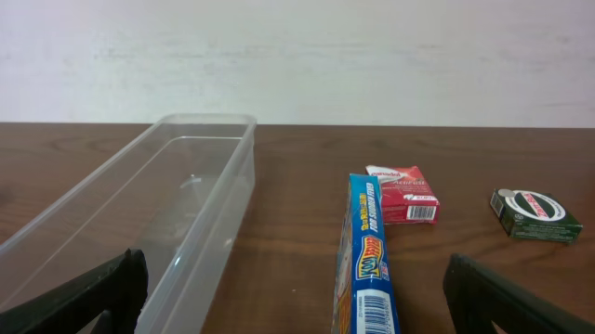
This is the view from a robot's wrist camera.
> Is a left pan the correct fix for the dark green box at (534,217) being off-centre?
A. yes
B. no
B
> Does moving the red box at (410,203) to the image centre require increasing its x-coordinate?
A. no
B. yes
A
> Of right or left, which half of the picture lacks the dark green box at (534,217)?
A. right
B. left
B
